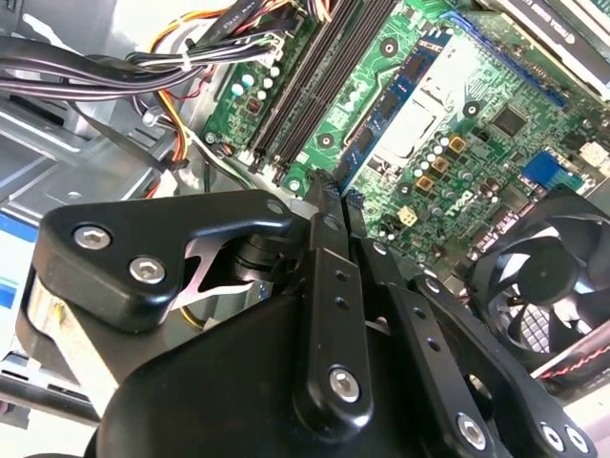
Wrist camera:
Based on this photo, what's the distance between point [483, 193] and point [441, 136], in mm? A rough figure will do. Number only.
64

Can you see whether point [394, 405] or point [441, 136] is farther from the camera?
point [441, 136]

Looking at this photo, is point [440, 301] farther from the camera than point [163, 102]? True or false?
false

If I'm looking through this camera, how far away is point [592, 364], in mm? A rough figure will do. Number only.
188

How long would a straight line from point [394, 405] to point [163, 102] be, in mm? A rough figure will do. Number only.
235

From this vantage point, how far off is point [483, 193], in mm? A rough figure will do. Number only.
301

